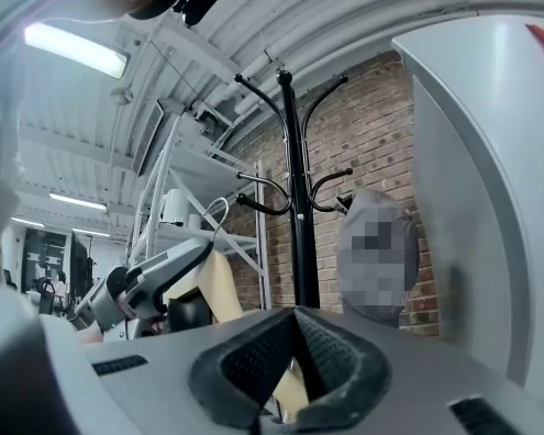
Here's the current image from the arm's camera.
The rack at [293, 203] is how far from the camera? Roughly 13.5 in from the viewpoint.
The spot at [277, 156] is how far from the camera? Roughly 47.0 in from the viewpoint.
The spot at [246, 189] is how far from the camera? Roughly 48.3 in from the viewpoint.
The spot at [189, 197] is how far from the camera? Roughly 29.2 in from the viewpoint.
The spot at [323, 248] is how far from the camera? Roughly 31.9 in from the viewpoint.
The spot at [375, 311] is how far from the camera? Roughly 7.0 in from the viewpoint.
